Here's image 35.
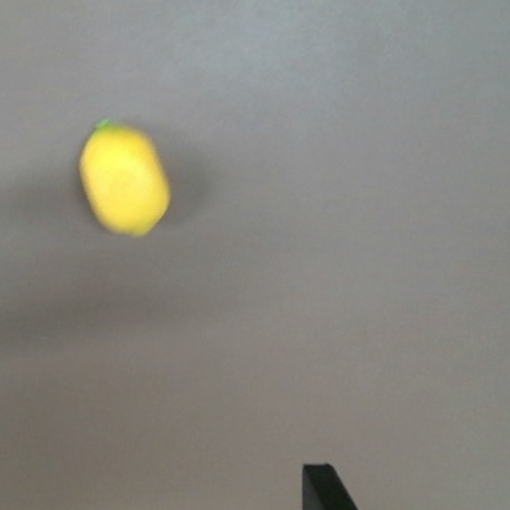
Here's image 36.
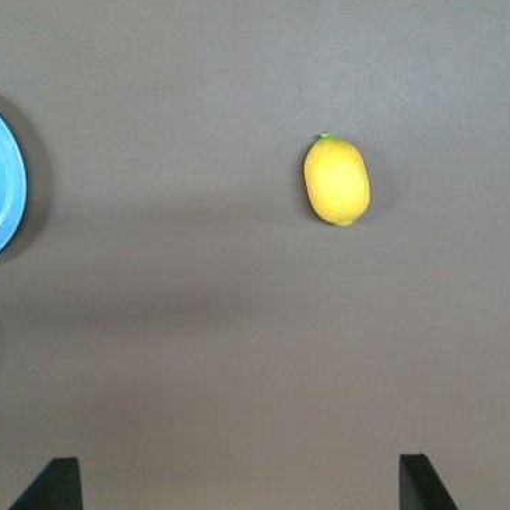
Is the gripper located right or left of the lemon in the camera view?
left
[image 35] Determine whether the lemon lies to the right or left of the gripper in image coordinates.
left
